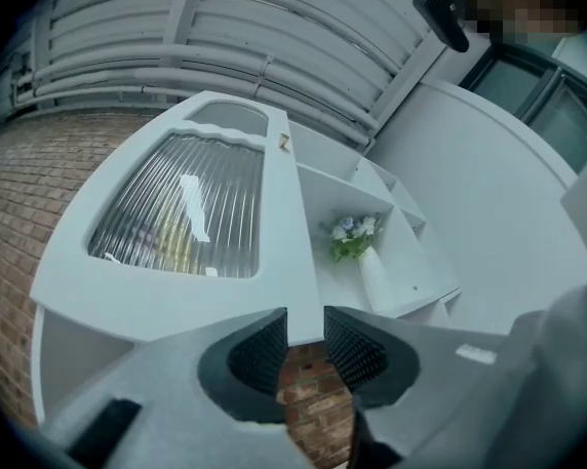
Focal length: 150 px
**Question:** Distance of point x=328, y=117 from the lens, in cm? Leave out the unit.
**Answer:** 99.1

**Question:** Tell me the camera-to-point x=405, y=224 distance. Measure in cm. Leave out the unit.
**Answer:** 43.6

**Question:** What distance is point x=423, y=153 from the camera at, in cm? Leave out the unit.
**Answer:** 86.6

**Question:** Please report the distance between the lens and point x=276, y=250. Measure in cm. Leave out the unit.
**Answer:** 14.3

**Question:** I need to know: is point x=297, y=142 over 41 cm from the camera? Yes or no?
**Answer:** Yes

